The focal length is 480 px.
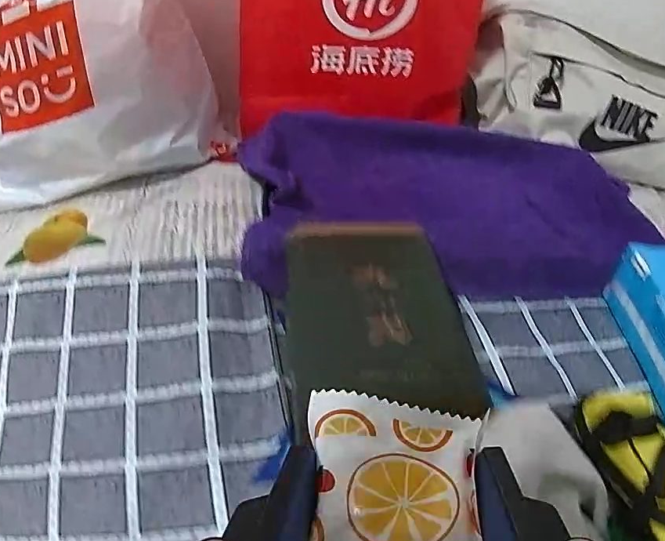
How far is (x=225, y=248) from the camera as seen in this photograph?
1.111 feet

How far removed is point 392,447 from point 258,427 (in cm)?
12.6

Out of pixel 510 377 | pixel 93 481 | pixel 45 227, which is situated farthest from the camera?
pixel 45 227

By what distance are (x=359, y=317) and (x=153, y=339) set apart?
0.126 m

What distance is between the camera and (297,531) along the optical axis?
0.086 m

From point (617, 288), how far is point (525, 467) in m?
0.209

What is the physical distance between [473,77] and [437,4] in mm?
110

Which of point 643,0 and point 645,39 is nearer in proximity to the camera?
point 643,0

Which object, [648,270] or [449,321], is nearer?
[449,321]

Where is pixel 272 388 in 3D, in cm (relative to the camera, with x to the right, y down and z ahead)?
(-3.2, 6.1, 24.5)

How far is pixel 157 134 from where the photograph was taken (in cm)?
37.4

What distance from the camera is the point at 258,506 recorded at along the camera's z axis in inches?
3.43

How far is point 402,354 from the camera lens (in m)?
0.192

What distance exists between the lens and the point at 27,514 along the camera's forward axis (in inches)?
6.96

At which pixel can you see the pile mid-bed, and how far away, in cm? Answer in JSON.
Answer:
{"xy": [51, 358], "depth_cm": 24.2}

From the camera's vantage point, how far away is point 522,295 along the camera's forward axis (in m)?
0.313

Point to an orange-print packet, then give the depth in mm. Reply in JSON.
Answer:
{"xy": [395, 499], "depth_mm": 106}

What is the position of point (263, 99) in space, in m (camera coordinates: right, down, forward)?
(-0.069, -0.165, 0.443)

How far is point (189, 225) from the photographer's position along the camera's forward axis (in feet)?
1.175
